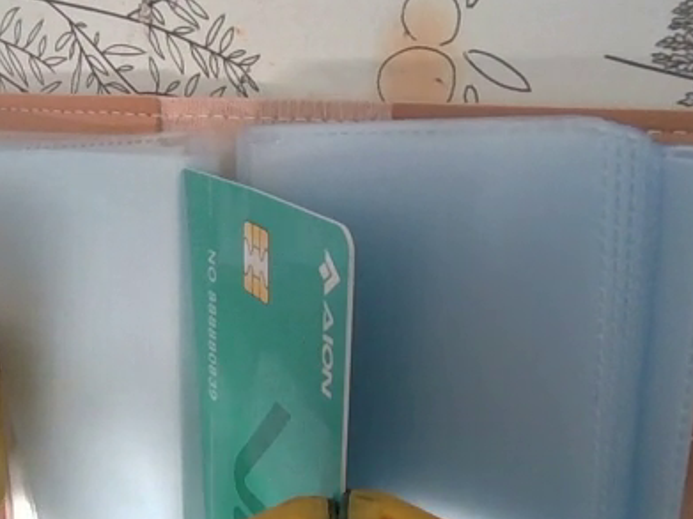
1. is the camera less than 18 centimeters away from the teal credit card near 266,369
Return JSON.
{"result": true}
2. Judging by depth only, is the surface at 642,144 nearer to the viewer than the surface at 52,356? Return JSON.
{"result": true}
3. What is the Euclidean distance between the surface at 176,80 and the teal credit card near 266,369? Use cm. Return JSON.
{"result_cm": 5.9}
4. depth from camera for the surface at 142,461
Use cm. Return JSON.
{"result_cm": 13.6}
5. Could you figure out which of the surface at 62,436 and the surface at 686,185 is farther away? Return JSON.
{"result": "surface at 62,436"}
